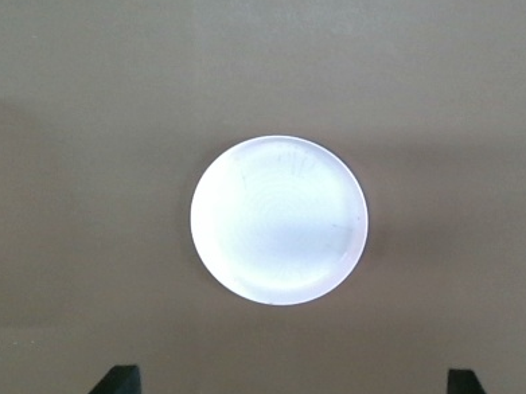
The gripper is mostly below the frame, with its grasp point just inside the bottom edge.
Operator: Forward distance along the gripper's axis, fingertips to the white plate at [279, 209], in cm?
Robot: 39.6 centimeters
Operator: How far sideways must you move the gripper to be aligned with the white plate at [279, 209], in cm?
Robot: left: 4.4 centimeters
